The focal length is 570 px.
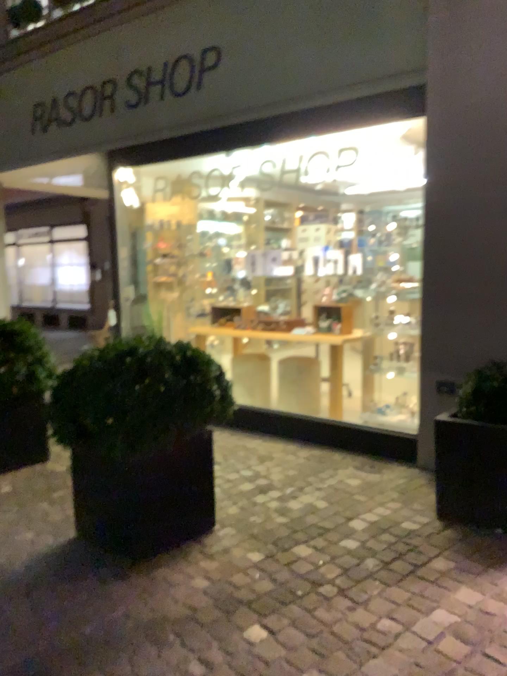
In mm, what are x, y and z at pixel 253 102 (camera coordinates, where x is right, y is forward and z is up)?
(8, 4121, 1656)

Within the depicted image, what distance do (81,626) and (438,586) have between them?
136 centimetres

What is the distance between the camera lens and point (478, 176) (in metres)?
3.19

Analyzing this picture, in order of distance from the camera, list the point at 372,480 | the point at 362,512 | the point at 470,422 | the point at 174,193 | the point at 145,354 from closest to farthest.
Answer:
the point at 145,354 < the point at 470,422 < the point at 362,512 < the point at 372,480 < the point at 174,193

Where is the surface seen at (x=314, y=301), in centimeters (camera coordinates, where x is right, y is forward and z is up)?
(54, 495, 26)

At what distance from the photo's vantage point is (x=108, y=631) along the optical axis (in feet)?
6.64

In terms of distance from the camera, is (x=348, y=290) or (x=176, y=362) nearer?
(x=176, y=362)

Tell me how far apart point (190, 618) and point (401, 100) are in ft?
10.1

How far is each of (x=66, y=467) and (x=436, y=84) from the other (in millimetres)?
3330

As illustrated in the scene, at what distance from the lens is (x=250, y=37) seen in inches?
162

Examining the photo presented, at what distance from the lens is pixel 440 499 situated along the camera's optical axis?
2.83 metres

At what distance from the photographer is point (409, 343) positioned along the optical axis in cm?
442

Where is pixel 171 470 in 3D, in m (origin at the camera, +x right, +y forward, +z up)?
(-0.38, 2.63, -0.65)

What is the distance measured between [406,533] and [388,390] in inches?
83.2

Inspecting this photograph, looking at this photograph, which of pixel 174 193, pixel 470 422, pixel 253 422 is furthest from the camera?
pixel 174 193

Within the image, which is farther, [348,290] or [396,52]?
[348,290]

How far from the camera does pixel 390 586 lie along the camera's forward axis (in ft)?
7.34

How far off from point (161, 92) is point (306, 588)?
13.3ft

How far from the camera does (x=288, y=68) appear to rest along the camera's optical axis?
393 centimetres

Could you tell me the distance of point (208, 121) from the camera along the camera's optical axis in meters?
4.41

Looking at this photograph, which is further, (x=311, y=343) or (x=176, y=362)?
(x=311, y=343)

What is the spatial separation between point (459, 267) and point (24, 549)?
9.06 ft

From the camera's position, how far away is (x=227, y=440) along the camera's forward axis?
4.23 meters
